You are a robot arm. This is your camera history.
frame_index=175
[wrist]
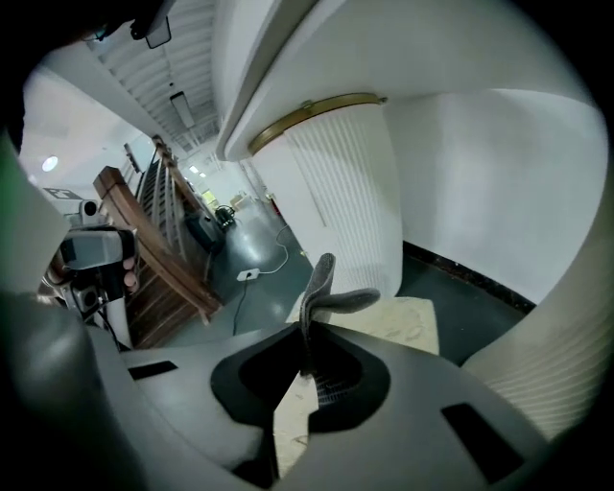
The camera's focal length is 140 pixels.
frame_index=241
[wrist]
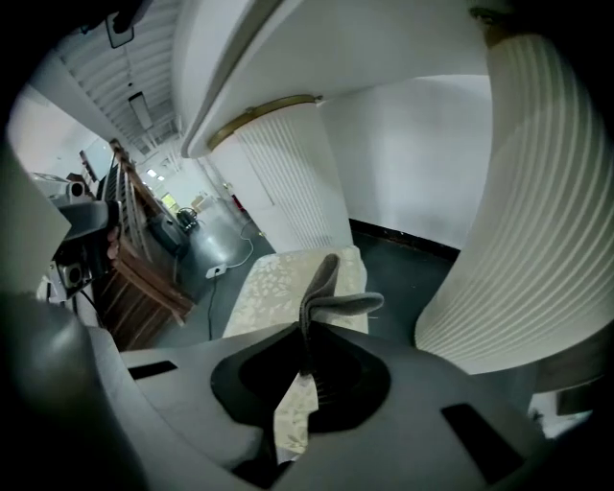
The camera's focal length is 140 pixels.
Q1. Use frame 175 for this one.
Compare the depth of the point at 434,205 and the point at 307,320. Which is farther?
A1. point at 434,205

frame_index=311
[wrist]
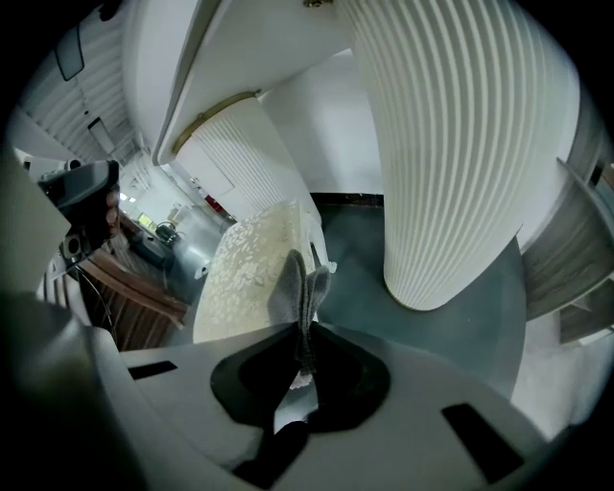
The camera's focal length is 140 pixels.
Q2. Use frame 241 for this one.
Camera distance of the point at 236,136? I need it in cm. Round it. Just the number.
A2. 28

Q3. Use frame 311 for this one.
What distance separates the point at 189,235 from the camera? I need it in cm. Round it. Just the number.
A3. 209

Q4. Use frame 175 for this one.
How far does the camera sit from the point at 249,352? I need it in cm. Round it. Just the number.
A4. 6

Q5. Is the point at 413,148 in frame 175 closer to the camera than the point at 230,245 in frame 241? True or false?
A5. True

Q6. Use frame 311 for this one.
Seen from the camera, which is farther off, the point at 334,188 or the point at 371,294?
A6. point at 334,188

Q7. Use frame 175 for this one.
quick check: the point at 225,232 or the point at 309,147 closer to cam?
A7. point at 309,147

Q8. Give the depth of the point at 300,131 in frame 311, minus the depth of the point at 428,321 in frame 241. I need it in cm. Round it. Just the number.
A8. 29

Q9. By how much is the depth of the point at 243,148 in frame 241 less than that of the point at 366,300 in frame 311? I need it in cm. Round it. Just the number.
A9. 22

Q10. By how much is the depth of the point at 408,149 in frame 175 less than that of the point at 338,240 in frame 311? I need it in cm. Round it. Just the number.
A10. 35

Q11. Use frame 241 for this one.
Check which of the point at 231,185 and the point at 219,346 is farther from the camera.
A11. point at 231,185

